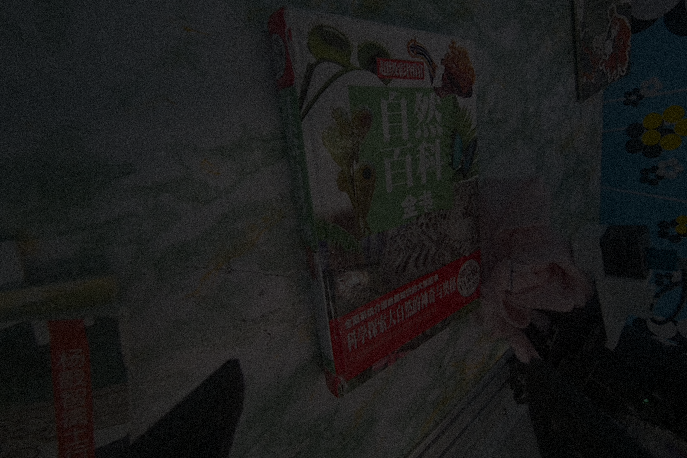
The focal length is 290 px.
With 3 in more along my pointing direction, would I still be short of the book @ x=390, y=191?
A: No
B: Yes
B
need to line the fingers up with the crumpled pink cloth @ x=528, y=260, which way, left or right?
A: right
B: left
A
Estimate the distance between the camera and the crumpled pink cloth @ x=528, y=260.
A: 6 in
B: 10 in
B
